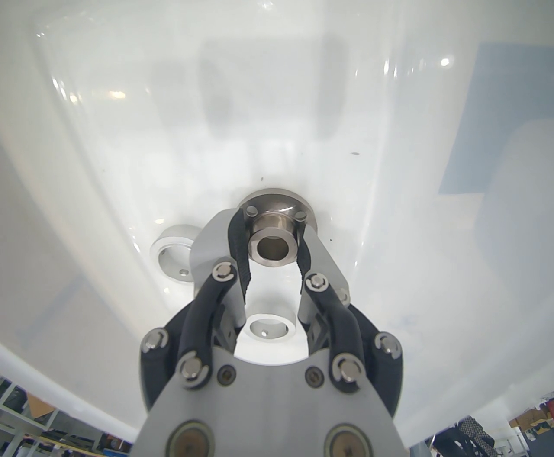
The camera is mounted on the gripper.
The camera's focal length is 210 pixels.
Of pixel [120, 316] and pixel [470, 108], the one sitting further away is pixel [120, 316].
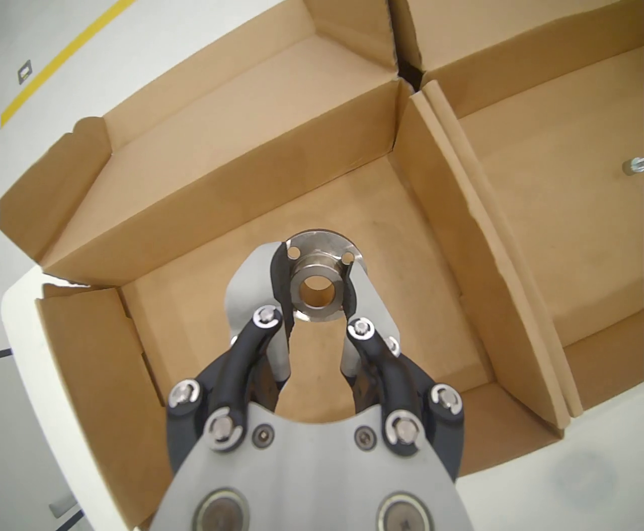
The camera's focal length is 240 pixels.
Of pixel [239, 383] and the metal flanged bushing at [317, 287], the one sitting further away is the metal flanged bushing at [317, 287].
